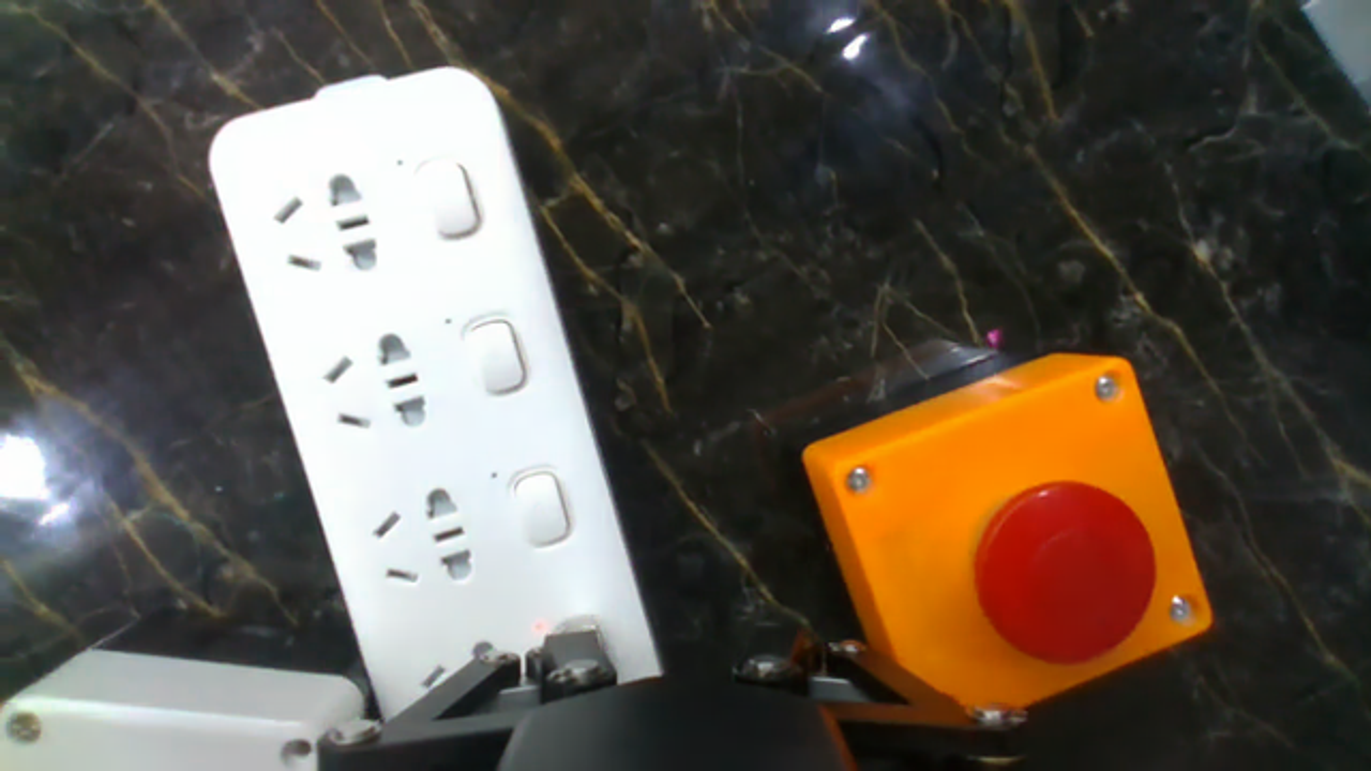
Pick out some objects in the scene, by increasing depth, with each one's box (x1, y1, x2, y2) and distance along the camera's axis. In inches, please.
orange emergency stop button: [975, 482, 1157, 664], 8.3 in
white power strip: [210, 69, 660, 715], 9.8 in

